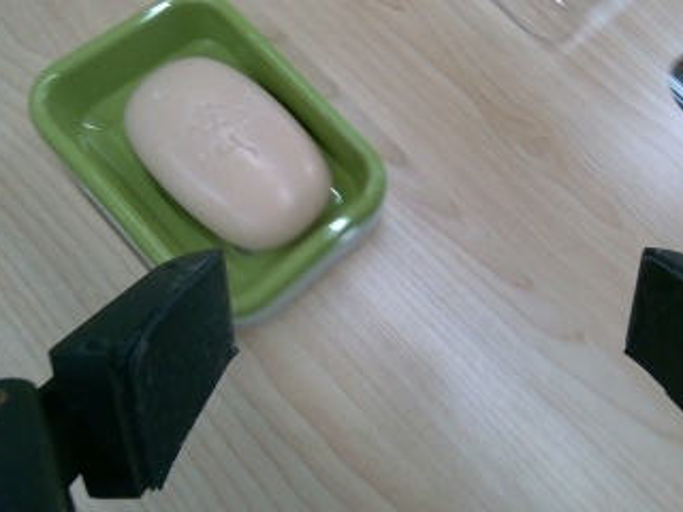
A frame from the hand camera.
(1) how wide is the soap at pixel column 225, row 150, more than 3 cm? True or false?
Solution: true
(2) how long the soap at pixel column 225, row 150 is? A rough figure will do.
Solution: 9 cm
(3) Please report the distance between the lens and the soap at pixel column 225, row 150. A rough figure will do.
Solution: 18 cm
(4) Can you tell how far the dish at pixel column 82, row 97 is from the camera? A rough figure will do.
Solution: 19 cm
